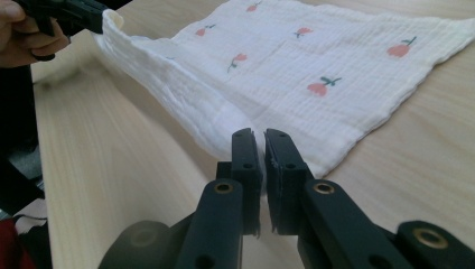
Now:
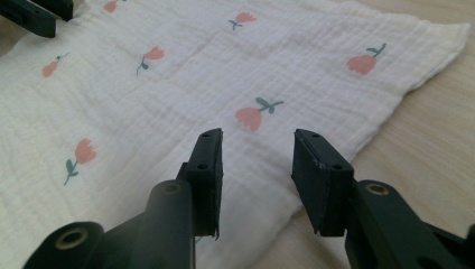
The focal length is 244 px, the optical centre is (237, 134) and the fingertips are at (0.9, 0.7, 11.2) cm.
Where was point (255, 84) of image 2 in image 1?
[319, 69]
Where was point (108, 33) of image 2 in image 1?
[201, 49]
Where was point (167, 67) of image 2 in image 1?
[251, 65]
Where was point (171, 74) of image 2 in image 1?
[255, 68]
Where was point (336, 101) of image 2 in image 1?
[381, 74]
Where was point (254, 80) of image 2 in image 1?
[317, 67]
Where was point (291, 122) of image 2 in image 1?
[349, 89]
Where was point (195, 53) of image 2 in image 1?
[270, 54]
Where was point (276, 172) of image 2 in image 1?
[342, 118]
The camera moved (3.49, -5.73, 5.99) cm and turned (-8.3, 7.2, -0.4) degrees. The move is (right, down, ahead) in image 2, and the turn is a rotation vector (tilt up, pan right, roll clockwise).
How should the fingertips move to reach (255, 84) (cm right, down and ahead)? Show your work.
In image 1: (319, 69)
Lens distortion: small
Corrected for the turn = (319, 69) rotated by (8.3, -7.2, 0.4) degrees = (290, 33)
Shift in y = 33 - 84 = -51 px
Pixels from centre = 33 - 134 = -101 px
Depth = (focal length * move down - pixels from centre * move ahead) / shift = (244 * (-5.73) - (-101) * 5.99) / (-51) = (-1398.12 - (-604.99)) / (-51) = -793.13 / (-51) = 15.6 cm
Right of the camera = (x - centre x) * depth / focal length = (255 - 237) * 15.6 / 244 = 1.2 cm
Down from the camera = (y - centre y) * depth / focal length = (84 - 134) * 15.6 / 244 = -3.2 cm
From the fingertips = (right, down, depth) - fingertips = (1.2, -3.2, 15.6) - (0.9, 0.7, 11.2) = (0.3, -3.9, 4.4) cm
Would the fingertips close on that exact spot? no
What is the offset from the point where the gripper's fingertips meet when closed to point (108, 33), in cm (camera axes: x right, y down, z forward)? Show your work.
In image 1: (201, 49)
Lens distortion: small
Corrected for the turn = (201, 49) rotated by (8.3, -7.2, 0.4) degrees = (166, 3)
Shift in x = 166 - 108 = 58 px
Pixels from centre = 166 - 237 = -71 px
Depth = (focal length * move right - pixels from centre * move ahead) / shift = (244 * 3.49 - (-71) * 5.99) / 58 = (851.56 - (-425.29)) / 58 = 1276.85 / 58 = 22.0 cm
Right of the camera = (x - centre x) * depth / focal length = (108 - 237) * 22.0 / 244 = -11.6 cm
Down from the camera = (y - centre y) * depth / focal length = (33 - 134) * 22.0 / 244 = -9.1 cm
From the fingertips = (right, down, depth) - fingertips = (-11.6, -9.1, 22.0) - (0.9, 0.7, 11.2) = (-12.5, -9.8, 10.8) cm
Would the fingertips close on that exact spot? no
